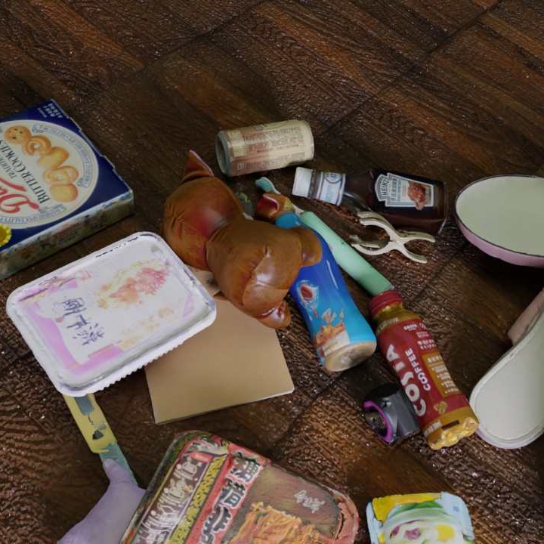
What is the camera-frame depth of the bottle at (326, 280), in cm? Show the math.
Opposite edges: (283, 204), (361, 361)
Physical size parallel to the image plane: about 19.9 cm
Size in pixels = sqrt((361 - 283)^2 + (361 - 204)^2) = 175 px
Focal length: about 690 px
Distance from the camera = focal length * physical size / size in pixels = 690 * 19.9 / 175 = 78.5 cm
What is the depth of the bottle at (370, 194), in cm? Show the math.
Opposite edges: (294, 179), (448, 210)
Physical size parallel to the image plane: about 19.9 cm
Size in pixels = sqrt((448 - 294)^2 + (210 - 179)^2) = 157 px
Distance from the camera = focal length * physical size / size in pixels = 690 * 19.9 / 157 = 87.5 cm
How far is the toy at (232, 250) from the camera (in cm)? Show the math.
Opposite edges: (189, 151), (286, 326)
Physical size parallel to the image plane: about 21.7 cm
Size in pixels = sqrt((286 - 189)^2 + (326 - 151)^2) = 200 px
Distance from the camera = focal length * physical size / size in pixels = 690 * 21.7 / 200 = 74.9 cm
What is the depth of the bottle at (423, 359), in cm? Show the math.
Opposite edges: (382, 293), (458, 442)
Physical size parallel to the image plane: about 18.0 cm
Size in pixels = sqrt((458 - 382)^2 + (442 - 293)^2) = 167 px
Distance from the camera = focal length * physical size / size in pixels = 690 * 18.0 / 167 = 74.4 cm
